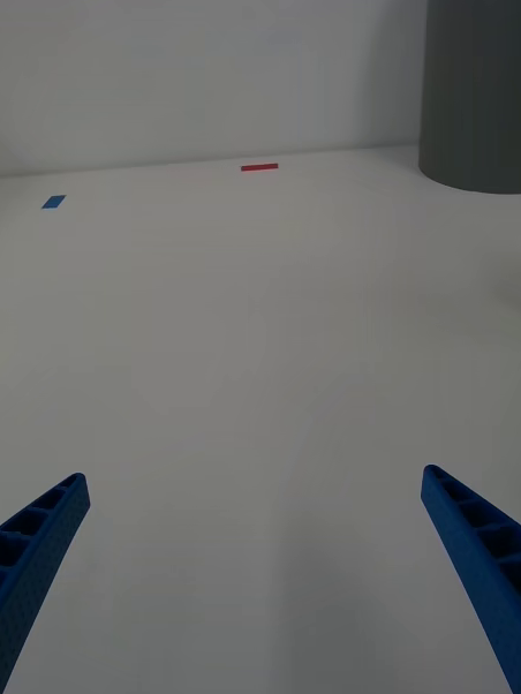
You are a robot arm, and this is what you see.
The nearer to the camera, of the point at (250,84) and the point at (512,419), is the point at (512,419).
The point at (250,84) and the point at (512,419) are 18.8 inches apart.
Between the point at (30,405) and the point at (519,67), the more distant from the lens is the point at (519,67).
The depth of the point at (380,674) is 6.3 inches.
